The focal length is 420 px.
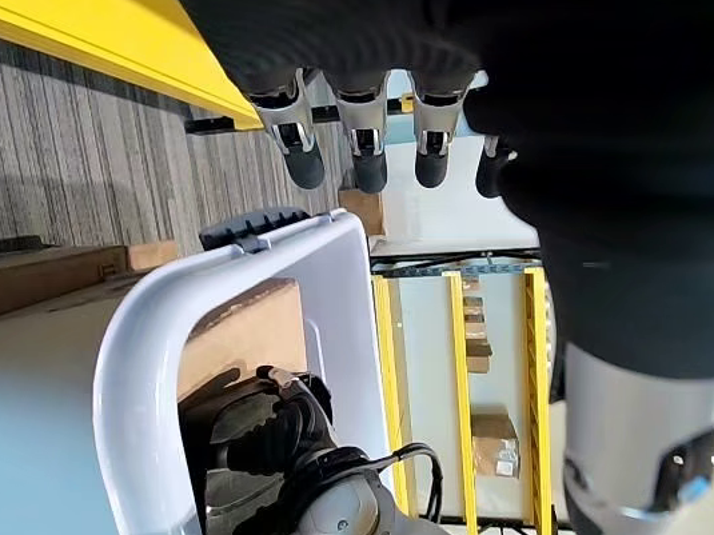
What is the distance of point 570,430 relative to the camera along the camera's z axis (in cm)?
7.3

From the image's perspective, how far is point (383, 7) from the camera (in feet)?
0.218

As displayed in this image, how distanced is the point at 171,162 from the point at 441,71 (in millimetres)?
813

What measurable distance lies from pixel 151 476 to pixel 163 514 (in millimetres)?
16

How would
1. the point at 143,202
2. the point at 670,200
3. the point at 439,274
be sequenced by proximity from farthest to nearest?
the point at 439,274 > the point at 143,202 > the point at 670,200

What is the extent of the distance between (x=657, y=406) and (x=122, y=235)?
0.765 meters

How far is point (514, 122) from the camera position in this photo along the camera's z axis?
59mm

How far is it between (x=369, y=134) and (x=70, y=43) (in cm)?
41.9

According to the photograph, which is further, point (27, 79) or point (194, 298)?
point (27, 79)

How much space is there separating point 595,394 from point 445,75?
83 millimetres

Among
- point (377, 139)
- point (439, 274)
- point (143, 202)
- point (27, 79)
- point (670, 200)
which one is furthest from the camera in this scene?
point (439, 274)

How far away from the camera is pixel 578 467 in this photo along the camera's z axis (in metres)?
0.073

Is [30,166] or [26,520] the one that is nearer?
[26,520]

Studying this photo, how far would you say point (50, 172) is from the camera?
0.589 m

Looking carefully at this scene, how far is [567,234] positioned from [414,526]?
186 mm

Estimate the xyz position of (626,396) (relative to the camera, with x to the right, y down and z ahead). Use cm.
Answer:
(4.2, 2.0, 6.2)

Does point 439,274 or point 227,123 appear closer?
point 227,123

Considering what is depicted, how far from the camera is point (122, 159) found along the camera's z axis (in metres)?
0.703

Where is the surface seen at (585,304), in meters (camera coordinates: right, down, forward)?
(0.035, 0.006, 0.061)

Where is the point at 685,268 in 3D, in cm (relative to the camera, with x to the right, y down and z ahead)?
(4.1, 0.0, 5.0)

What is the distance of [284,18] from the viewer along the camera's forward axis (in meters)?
0.075

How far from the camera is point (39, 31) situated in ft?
1.333

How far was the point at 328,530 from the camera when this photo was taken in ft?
0.632
